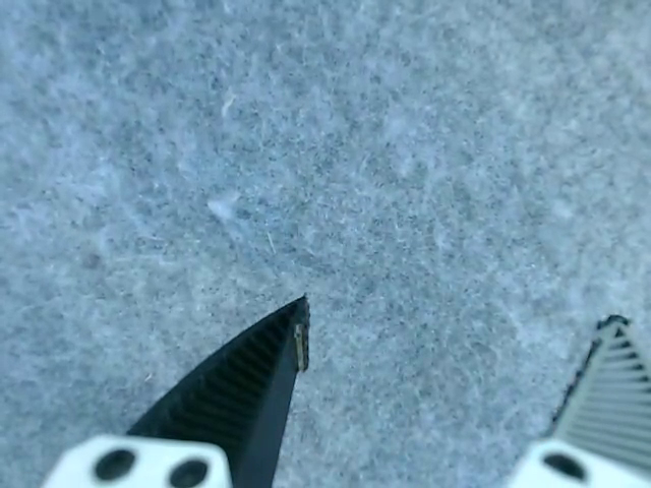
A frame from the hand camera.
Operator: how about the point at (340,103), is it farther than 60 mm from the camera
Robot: Yes.
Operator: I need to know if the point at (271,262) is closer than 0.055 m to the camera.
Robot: No.
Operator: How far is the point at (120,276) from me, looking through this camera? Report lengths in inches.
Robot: It's roughly 5 in from the lens.
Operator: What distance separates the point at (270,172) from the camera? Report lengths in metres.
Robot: 0.13 m or so.
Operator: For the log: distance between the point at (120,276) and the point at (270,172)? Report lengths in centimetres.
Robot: Somewhere around 5 cm.
